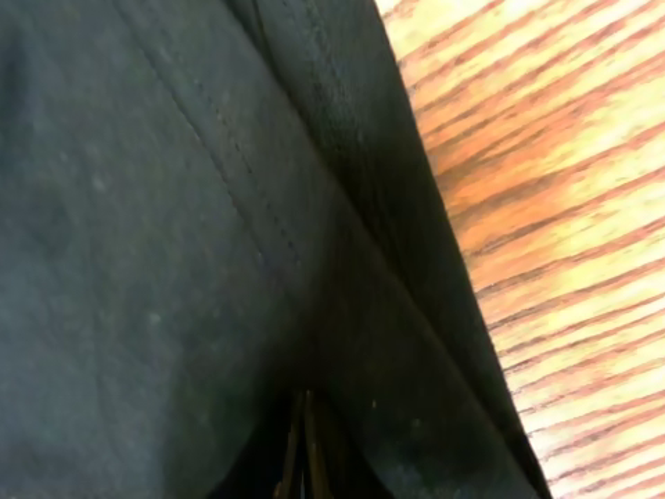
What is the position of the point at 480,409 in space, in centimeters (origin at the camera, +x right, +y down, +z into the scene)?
(3.6, 3.9, 11.2)

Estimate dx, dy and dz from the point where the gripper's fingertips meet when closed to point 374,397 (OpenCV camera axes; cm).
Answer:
(1.7, 0.2, 1.6)

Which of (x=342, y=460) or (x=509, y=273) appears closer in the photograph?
(x=342, y=460)

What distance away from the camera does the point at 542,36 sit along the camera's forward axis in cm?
9.6

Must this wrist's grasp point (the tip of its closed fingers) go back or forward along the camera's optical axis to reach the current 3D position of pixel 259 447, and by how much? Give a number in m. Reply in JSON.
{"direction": "back", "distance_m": 0.029}

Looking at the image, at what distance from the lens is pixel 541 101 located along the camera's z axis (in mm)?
99

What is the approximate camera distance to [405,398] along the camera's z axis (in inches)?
4.37

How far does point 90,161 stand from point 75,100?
0.045 feet

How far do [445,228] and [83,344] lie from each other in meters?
0.093

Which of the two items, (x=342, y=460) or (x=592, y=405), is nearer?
(x=342, y=460)

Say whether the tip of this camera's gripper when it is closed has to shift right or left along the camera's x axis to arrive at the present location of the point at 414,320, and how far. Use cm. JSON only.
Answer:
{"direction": "right", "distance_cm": 2.6}

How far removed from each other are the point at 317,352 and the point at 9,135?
88 millimetres

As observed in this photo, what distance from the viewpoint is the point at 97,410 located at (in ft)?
0.371

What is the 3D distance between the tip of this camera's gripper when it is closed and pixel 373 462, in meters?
0.032

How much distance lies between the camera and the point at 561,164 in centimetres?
10.1

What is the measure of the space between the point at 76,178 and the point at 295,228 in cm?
5.2

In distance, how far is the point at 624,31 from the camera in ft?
0.315

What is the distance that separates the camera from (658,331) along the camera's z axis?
0.358 feet

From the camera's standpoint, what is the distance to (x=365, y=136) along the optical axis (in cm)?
10.0

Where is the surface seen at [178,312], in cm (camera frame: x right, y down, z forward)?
(-3.7, 1.5, 10.6)

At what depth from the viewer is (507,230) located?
10.5 centimetres

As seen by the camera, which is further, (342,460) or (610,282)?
(610,282)

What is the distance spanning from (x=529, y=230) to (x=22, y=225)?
11.9 cm

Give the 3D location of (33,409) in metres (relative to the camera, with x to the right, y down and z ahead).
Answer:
(-0.079, 0.043, 0.113)

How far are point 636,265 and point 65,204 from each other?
0.434 feet
